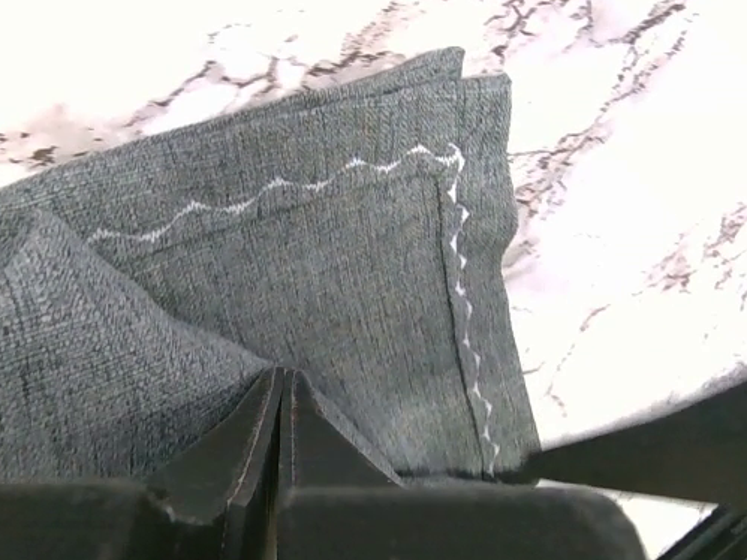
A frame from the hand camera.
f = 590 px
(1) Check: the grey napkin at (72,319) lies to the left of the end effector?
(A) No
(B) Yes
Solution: B
